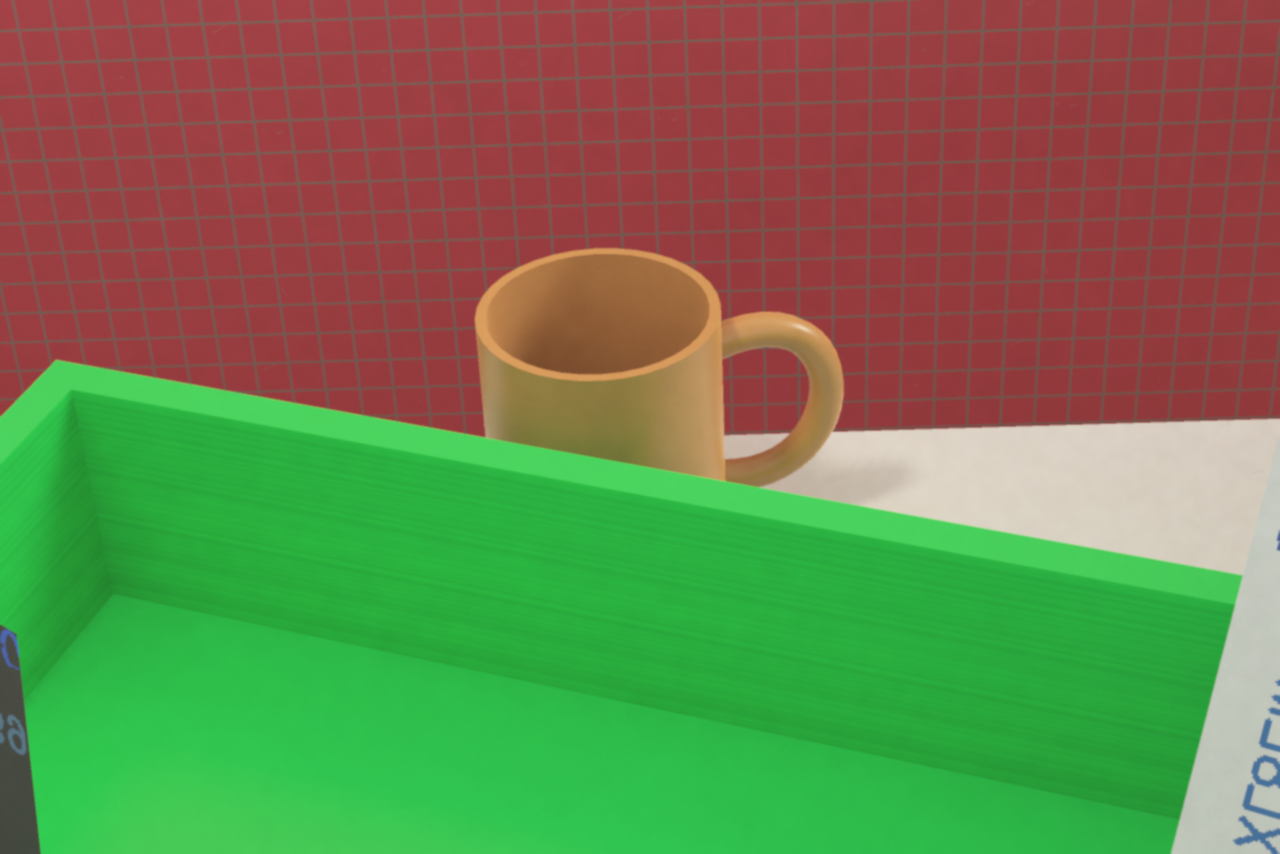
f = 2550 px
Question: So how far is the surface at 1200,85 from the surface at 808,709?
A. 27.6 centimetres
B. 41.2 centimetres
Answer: B

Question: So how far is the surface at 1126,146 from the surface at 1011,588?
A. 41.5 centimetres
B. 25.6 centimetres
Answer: A

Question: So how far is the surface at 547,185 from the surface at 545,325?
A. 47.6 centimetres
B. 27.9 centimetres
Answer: B

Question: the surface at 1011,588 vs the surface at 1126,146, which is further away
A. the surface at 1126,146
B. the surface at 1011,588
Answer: A

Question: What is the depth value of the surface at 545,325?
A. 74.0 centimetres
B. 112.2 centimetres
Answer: A

